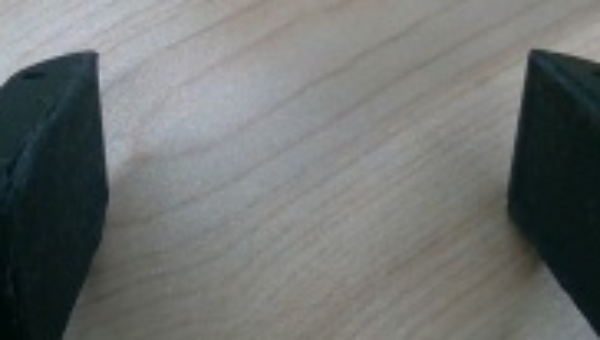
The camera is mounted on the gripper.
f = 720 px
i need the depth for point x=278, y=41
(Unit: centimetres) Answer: Roughly 11.6 cm
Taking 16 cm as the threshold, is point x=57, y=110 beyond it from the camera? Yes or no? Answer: No
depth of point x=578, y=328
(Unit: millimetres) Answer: Roughly 102 mm
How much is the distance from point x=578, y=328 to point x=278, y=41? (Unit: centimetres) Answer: Roughly 6.1 cm
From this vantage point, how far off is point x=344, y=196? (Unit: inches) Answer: Roughly 4.2 in
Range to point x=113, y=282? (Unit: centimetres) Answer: Roughly 10.0 cm
